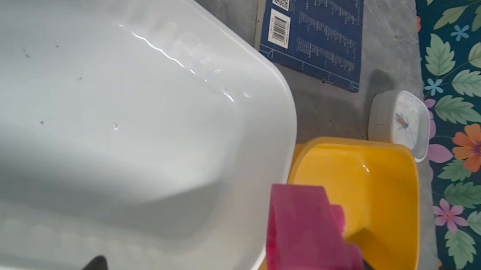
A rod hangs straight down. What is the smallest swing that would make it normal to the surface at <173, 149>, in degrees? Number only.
0
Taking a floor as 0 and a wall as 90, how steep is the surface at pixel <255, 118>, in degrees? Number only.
86
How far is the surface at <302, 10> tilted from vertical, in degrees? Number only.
84
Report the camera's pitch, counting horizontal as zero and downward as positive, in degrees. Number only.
53
